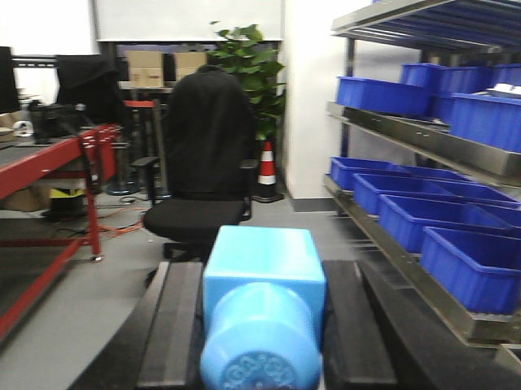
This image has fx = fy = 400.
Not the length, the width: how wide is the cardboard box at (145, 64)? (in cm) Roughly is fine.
26 centimetres.
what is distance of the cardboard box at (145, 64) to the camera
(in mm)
3188 millimetres.
